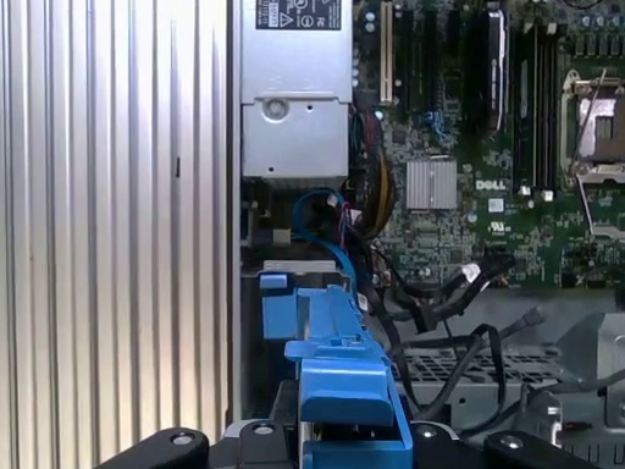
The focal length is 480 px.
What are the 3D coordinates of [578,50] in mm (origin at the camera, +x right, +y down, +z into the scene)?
(231, -160, 431)

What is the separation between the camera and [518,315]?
448 millimetres

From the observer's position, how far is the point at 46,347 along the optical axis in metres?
0.449

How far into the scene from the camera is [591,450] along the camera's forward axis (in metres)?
0.357

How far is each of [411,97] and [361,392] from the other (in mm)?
366

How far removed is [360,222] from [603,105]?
0.823ft

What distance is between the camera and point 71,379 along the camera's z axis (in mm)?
451

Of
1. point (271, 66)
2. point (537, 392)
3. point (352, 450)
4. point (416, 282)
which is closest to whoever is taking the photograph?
point (352, 450)

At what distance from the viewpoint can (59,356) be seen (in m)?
0.449

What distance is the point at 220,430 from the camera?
45.7 centimetres

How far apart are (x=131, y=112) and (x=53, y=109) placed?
0.076m

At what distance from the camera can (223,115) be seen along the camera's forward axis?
460mm

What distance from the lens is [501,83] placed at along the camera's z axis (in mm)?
363

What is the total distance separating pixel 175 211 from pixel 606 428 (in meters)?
0.398

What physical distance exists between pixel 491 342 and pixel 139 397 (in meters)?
0.324

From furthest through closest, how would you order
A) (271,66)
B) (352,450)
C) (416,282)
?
(416,282) > (271,66) > (352,450)

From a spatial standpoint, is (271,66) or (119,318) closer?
(271,66)

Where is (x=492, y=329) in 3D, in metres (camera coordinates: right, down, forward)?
(0.140, 0.074, 0.379)

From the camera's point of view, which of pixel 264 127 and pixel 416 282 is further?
pixel 416 282

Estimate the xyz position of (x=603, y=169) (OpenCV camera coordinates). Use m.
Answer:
(0.254, -0.057, 0.430)

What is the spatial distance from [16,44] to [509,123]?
46.1cm

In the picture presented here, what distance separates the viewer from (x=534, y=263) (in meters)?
0.438

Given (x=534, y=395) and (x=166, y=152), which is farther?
(x=166, y=152)
